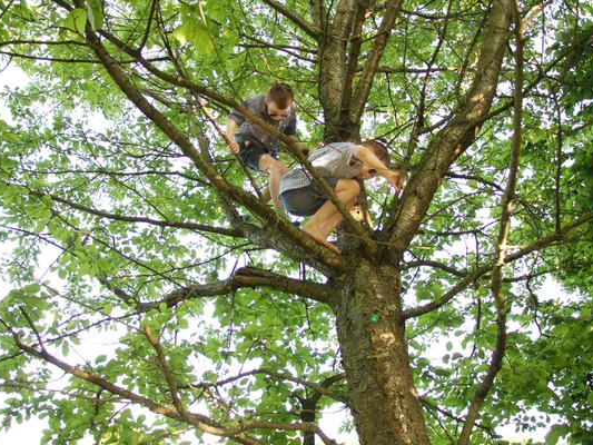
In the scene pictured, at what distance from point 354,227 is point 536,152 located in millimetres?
3277

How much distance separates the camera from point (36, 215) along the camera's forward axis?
2.65m

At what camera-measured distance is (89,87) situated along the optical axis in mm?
4117

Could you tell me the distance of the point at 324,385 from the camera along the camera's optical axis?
3336 mm

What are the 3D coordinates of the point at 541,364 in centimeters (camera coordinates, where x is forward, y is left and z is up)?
(287, -133, -77)

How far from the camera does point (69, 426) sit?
232 centimetres

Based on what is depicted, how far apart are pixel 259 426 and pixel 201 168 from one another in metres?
1.08

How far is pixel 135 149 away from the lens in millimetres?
5336

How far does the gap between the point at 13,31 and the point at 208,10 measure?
167 centimetres

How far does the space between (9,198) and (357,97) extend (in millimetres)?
2185

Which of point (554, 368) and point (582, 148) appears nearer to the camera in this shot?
point (554, 368)

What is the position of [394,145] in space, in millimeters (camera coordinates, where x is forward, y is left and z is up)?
(4641, -855, 675)

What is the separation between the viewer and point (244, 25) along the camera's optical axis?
4012 mm

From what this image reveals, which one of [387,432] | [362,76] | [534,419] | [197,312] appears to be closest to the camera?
[387,432]

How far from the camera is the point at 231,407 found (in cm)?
227

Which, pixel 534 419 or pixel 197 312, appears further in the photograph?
pixel 534 419

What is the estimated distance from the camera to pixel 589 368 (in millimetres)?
2629

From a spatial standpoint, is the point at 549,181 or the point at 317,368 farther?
the point at 549,181

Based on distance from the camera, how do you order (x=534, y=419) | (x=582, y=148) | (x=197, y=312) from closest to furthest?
(x=197, y=312)
(x=534, y=419)
(x=582, y=148)

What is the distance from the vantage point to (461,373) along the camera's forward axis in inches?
144

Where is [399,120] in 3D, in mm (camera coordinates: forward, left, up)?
(5389, -1050, 1032)

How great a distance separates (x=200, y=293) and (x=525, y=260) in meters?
4.68

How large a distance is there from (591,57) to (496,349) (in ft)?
7.61
